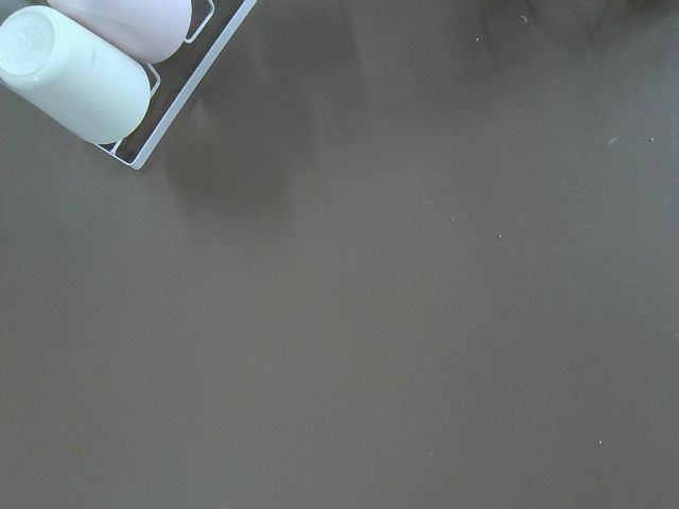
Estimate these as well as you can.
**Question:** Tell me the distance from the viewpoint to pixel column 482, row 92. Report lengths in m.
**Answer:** Maybe 0.437 m.

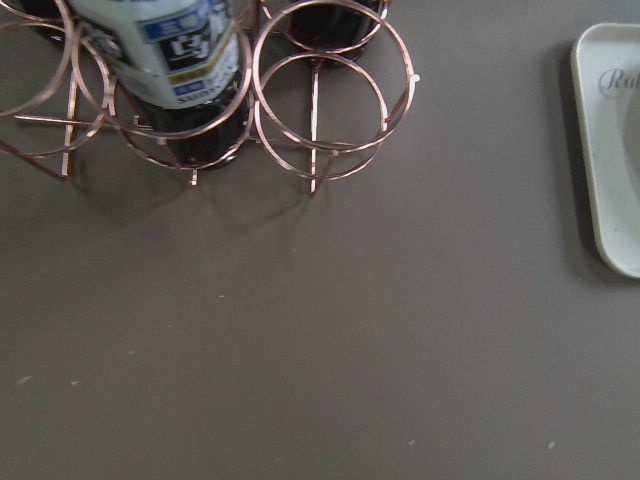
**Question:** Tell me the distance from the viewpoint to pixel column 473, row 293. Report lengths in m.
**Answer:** Maybe 0.364 m.

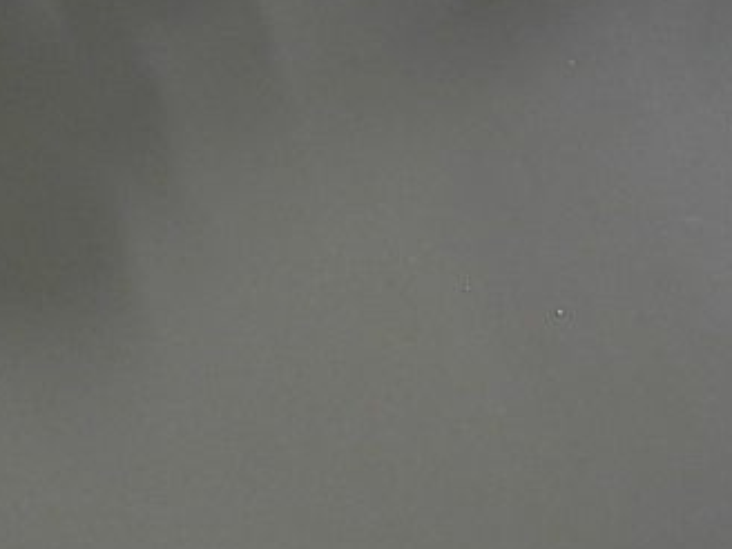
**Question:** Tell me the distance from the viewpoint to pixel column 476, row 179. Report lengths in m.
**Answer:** Maybe 0.458 m.

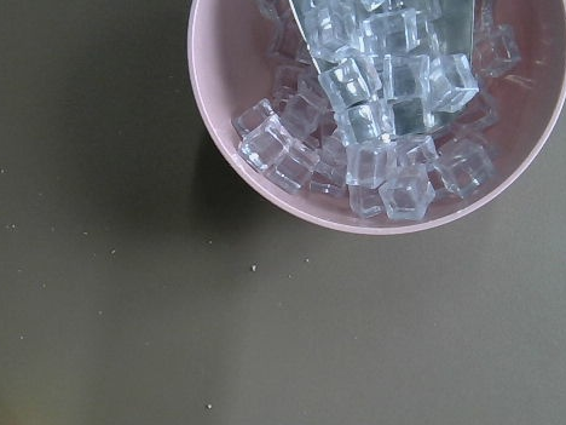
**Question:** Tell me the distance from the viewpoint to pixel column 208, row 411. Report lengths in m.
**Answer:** Maybe 0.381 m.

